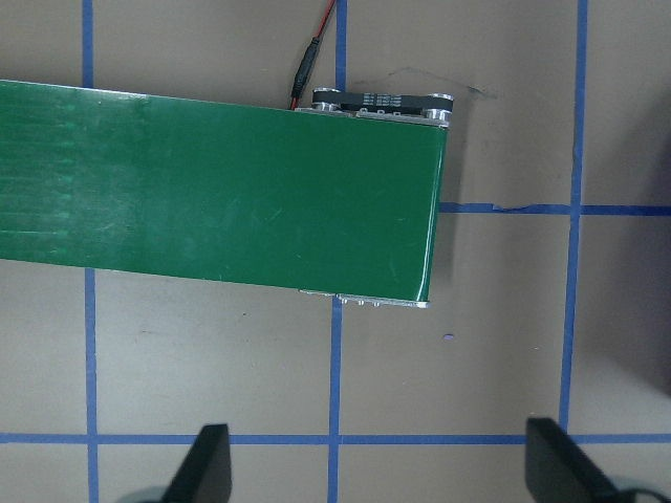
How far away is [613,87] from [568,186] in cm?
10.7

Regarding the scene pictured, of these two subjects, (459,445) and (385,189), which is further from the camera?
(459,445)

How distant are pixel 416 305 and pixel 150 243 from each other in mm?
234

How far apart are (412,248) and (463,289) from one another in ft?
0.345

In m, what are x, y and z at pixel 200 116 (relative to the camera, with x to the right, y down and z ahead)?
(-0.118, -0.110, 0.405)

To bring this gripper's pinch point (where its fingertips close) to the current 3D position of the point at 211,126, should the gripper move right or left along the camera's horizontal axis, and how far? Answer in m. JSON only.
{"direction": "left", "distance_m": 0.120}

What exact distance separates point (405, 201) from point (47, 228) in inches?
11.94

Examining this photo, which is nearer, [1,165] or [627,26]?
[1,165]

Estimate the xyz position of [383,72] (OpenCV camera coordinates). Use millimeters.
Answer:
(40, -172, 474)

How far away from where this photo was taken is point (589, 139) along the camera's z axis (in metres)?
0.485

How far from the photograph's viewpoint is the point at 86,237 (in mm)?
408

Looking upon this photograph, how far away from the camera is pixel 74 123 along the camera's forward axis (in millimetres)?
403

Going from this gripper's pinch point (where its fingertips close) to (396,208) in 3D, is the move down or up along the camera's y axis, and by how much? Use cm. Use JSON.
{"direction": "up", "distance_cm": 9.5}

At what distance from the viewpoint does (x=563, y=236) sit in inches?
19.34

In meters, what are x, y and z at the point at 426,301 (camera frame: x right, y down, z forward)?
(0.074, 0.046, 0.423)

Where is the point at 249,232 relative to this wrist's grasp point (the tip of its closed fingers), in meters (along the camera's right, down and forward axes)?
(-0.090, -0.074, 0.253)

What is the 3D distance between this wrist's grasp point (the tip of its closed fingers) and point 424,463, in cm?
38.8

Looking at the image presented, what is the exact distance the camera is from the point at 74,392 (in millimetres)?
484

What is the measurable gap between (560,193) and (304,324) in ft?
0.950

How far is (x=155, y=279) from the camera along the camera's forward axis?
1.572 ft

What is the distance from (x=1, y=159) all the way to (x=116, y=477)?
325 mm

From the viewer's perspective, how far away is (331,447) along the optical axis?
49.8 cm

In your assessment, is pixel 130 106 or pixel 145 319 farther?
pixel 145 319

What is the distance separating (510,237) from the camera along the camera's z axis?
490 mm

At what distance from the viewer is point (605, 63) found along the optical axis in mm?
480
